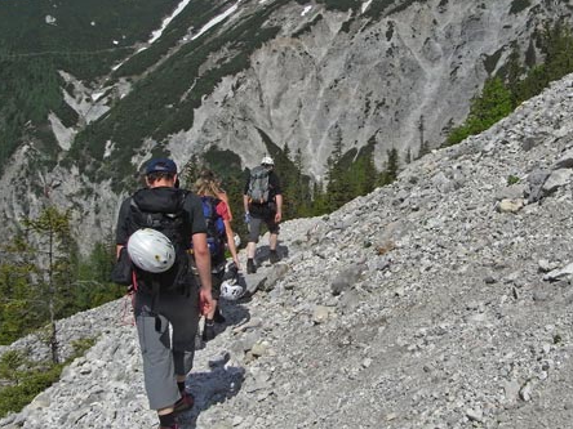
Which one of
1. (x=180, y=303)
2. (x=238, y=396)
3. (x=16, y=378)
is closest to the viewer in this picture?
(x=180, y=303)

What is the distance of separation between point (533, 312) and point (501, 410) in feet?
5.53

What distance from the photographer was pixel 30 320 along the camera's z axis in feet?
75.2

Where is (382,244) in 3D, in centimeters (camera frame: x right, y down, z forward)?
(187, 58, 1076)

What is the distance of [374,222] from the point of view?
12.4m

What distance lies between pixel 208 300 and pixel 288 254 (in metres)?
8.20

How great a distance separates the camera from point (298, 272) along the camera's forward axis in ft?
38.3

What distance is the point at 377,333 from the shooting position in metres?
8.18

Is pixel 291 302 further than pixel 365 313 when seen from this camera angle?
Yes

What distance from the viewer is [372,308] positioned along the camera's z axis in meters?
8.87

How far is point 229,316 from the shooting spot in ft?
35.6

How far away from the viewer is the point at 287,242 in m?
16.6

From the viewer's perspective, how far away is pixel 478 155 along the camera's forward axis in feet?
42.1

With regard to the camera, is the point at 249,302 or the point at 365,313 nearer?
the point at 365,313

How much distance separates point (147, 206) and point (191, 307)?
4.39 feet

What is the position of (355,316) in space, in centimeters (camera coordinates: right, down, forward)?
(111, 163, 890)

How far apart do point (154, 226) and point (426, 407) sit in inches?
144

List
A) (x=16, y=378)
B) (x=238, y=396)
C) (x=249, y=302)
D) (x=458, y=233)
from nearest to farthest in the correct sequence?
1. (x=238, y=396)
2. (x=458, y=233)
3. (x=249, y=302)
4. (x=16, y=378)

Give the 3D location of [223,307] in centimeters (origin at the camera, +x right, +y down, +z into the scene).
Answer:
(-124, 185, 1123)

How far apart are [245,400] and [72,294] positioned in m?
20.3

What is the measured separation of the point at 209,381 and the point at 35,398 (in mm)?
3616

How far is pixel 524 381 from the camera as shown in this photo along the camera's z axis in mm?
5857

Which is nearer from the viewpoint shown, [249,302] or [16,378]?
[249,302]
